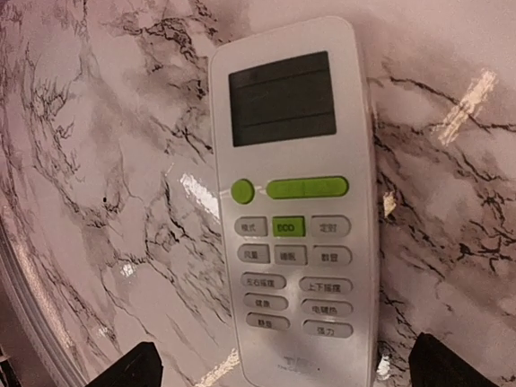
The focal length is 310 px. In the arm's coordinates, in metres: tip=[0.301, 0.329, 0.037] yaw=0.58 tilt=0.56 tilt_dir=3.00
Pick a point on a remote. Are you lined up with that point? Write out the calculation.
Remote: at (291, 206)
Going straight down, the gripper lands at: (299, 344)
Offset right in the picture ≈ -0.002 m
Offset up in the picture ≈ 0.049 m
Picture right, in the arm's axes = (cos(yaw), sin(yaw)) = (cos(0.58), sin(0.58)) = (0.836, 0.548)
Picture up, in the arm's axes = (-sin(yaw), cos(yaw)) = (-0.548, 0.836)
Move = offset right × picture right + offset up × picture up = -0.002 × (0.836, 0.548) + 0.049 × (-0.548, 0.836) = (-0.029, 0.040) m
Target = tip + move = (0.301, 0.329) + (-0.029, 0.040) = (0.272, 0.369) m
Length of the move = √((-0.029)² + 0.040²) = 0.049 m
Lined up (within 0.02 m)? 0.049 ≥ 0.02, so no
